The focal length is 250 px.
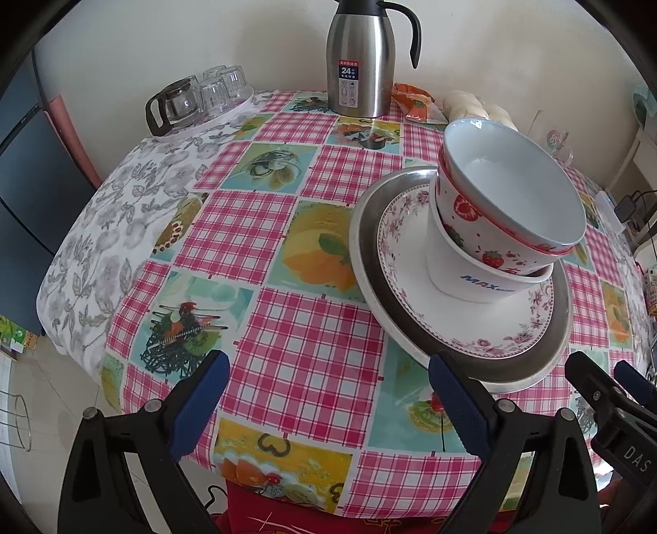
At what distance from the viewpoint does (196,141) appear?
0.392 m

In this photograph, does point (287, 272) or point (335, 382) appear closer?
point (335, 382)

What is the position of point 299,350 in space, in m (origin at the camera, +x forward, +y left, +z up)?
(0.209, 0.024, -0.058)

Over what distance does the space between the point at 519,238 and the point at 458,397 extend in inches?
3.34

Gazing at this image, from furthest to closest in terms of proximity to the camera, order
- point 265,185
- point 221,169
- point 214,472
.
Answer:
point 221,169 > point 265,185 > point 214,472

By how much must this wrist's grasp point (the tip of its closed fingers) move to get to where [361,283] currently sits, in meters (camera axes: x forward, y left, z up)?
(0.038, -0.023, 0.034)

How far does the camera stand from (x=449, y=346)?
147 mm

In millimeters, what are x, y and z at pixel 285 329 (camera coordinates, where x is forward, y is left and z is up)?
(219, 38, -41)

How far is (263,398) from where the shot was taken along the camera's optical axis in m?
0.188

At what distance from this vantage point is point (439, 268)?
17.3 centimetres

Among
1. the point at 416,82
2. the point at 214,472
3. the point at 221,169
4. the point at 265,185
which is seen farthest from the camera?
the point at 416,82

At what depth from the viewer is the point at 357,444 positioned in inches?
6.69

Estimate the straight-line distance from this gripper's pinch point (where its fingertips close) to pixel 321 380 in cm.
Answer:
8.0

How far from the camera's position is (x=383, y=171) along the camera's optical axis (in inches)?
12.47

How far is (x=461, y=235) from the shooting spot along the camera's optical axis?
0.134 m

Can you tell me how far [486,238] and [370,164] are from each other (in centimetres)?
25.4

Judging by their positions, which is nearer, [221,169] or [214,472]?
[214,472]

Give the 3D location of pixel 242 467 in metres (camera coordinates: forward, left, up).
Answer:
(0.161, 0.071, -0.155)

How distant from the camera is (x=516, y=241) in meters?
0.102

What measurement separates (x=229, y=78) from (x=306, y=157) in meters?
0.338

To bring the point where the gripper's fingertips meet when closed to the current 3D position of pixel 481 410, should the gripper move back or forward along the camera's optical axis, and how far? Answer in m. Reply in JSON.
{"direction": "back", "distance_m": 0.067}

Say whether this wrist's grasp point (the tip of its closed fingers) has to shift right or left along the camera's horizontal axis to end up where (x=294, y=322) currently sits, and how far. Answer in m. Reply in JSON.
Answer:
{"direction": "left", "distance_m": 0.030}

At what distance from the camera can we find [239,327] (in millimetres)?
220

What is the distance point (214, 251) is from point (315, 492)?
0.855 feet

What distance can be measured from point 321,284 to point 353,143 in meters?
0.246

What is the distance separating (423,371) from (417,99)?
46.1 centimetres

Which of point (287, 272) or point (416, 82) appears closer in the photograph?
point (287, 272)
